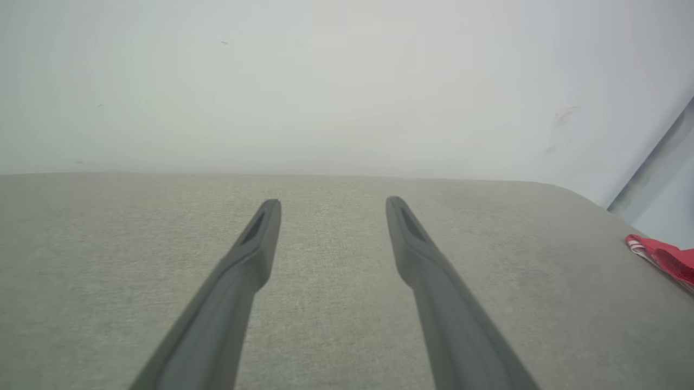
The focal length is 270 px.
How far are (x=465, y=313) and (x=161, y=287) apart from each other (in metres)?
0.236

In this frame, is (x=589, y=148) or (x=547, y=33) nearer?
(x=547, y=33)

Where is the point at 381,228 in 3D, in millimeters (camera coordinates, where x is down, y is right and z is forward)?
(51, 42, 319)

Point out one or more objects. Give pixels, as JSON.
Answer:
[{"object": "garment", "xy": [663, 258]}]

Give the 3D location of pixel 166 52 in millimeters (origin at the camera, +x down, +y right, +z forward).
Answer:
(-220, -295, 429)

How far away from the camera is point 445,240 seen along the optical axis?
1.040 feet

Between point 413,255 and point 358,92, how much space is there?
0.506m

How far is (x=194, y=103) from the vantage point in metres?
0.478

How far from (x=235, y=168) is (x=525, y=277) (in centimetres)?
52.5

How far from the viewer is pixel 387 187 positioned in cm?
42.3

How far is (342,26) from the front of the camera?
18.52 inches

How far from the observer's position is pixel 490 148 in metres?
0.687

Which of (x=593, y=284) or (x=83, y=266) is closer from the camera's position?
(x=83, y=266)

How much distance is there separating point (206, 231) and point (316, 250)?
0.378ft

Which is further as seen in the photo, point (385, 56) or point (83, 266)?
point (385, 56)

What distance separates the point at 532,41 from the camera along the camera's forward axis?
0.567 metres

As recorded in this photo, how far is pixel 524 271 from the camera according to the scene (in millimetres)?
293

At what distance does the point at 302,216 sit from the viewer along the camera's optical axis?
1.050 feet
